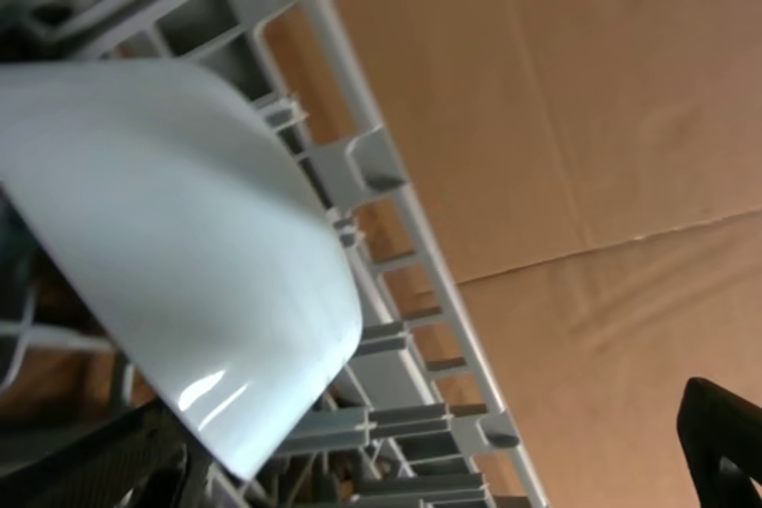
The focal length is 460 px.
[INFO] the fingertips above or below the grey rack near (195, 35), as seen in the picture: below
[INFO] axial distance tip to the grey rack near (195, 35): 15.8cm
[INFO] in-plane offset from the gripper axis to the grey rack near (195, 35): 11.6cm left and 7.5cm up
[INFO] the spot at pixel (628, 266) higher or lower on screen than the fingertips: higher
